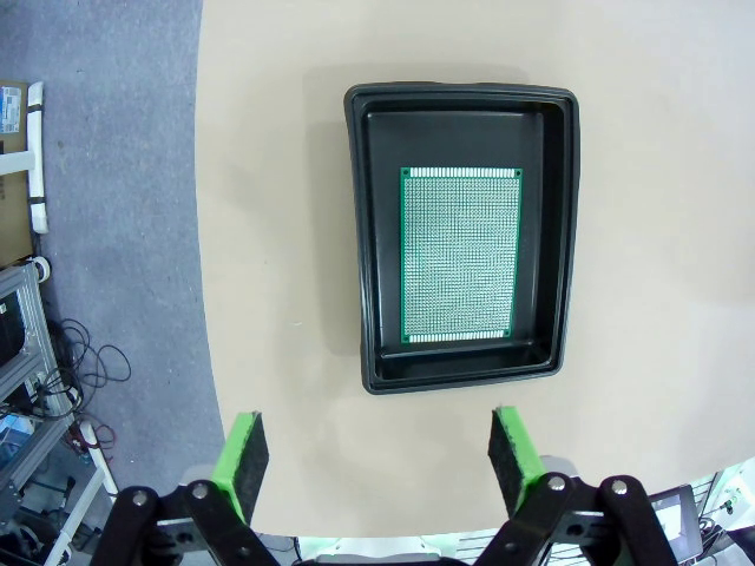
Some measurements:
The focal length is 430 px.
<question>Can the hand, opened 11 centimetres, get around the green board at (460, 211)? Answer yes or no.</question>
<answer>Yes</answer>
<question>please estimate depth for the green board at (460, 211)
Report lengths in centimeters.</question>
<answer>26.4</answer>
